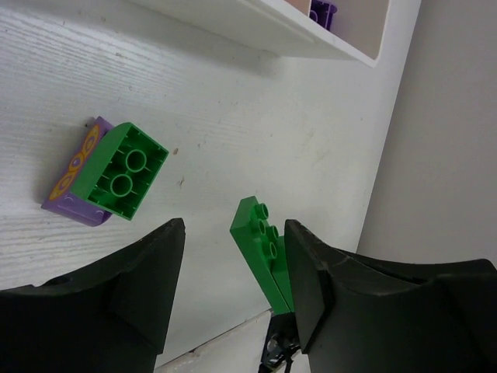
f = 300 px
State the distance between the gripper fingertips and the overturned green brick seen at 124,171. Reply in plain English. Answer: The straight-line distance between the gripper tips and the overturned green brick seen at 124,171 is 7.3cm.
